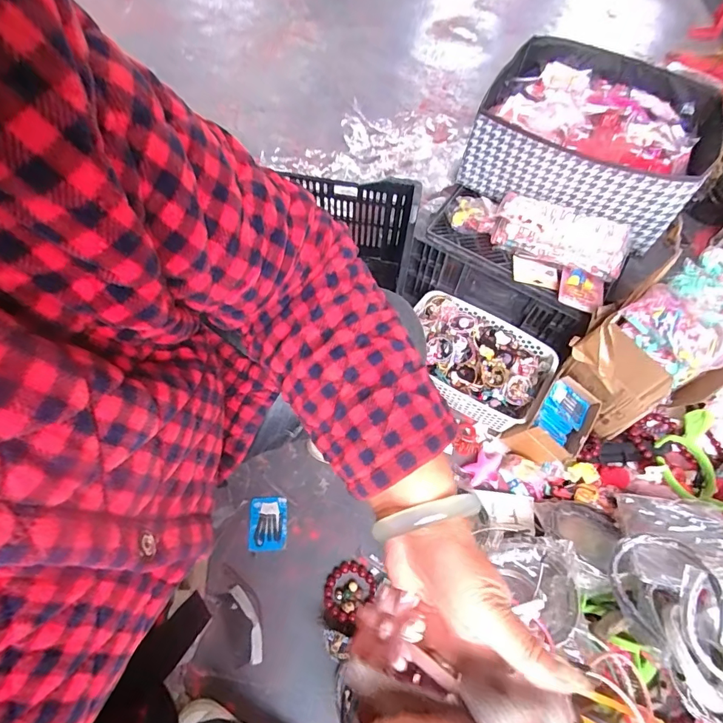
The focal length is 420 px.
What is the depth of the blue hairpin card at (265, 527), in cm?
74.2
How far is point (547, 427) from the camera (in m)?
0.729
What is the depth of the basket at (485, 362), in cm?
85.2
